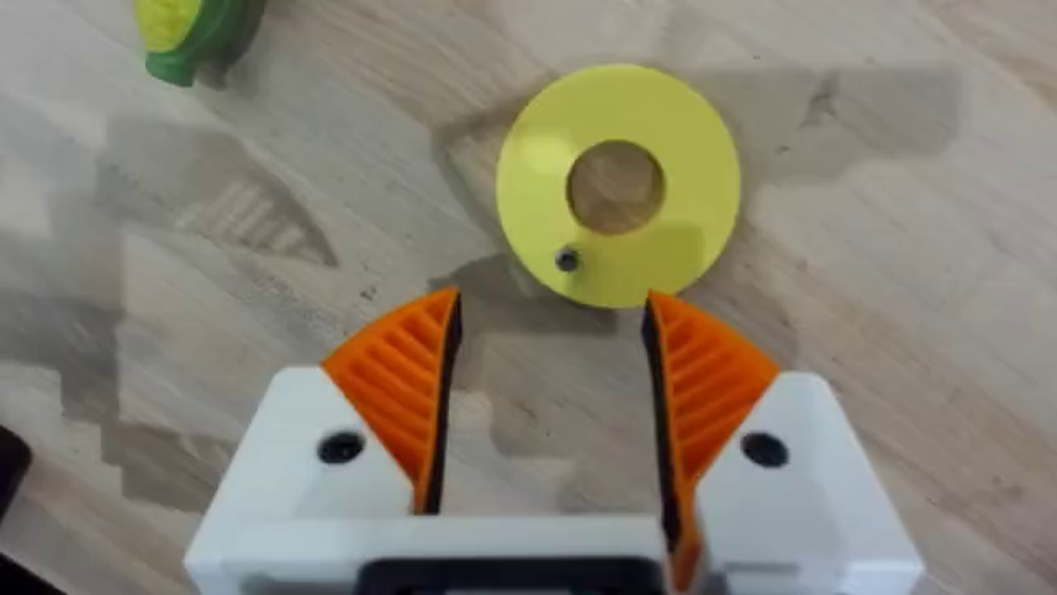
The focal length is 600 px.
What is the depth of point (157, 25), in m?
0.209
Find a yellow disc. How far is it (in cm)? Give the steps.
Location: (618, 101)
Endpoints: (497, 185), (739, 185)
Span in the image = 739 - 497 = 242 px
True span ≈ 8.7 cm
Depth = focal length · true span / span in the image = 600 · 8.7 / 242 = 21.6 cm
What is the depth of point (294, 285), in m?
0.257
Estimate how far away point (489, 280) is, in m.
0.248
